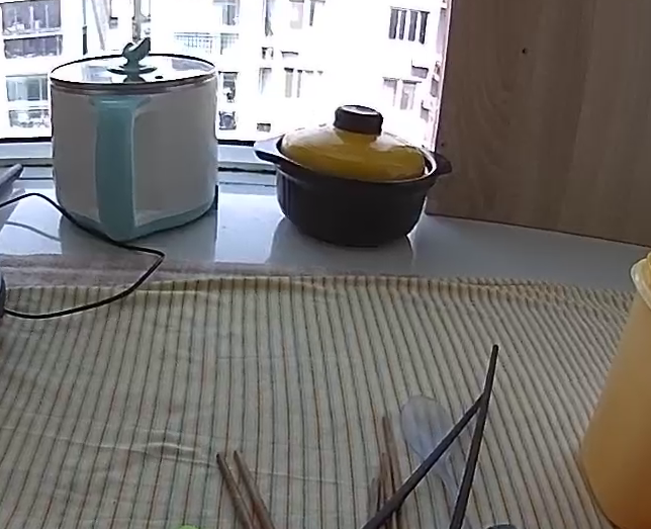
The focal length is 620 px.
1. Let me know the depth of the surface at [98, 204]. Measure in centimetres. Digits only.
51.0
2. Identify whichever of the surface at [100, 328] and the surface at [11, 138] lies farther from the camera.
surface at [11, 138]
3. What distance is the surface at [383, 524] from the camera at? Measure in centimetres. Digits only.
30.6
4. Tell me the distance between the camera and the surface at [149, 511]. Measure in centimetres. Digits only.
29.9
